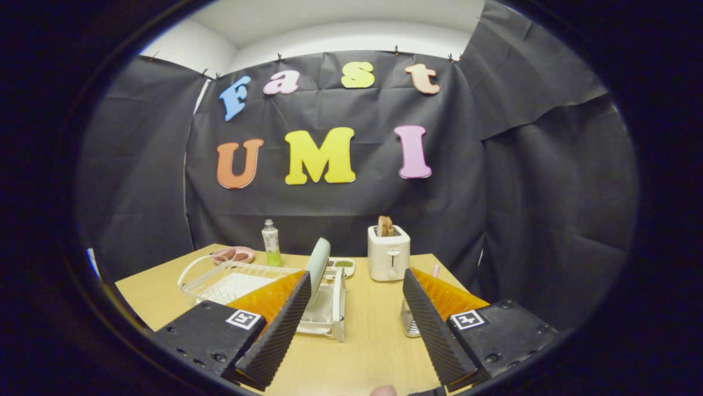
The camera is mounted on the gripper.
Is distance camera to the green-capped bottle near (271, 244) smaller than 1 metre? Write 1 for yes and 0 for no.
1
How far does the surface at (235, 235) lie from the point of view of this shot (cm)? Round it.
88 centimetres
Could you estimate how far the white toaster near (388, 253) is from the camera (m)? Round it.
0.53 metres
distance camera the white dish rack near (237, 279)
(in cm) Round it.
48 centimetres
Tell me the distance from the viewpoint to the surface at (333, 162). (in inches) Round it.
34 inches
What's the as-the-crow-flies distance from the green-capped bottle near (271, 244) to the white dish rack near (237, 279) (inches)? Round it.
8 inches
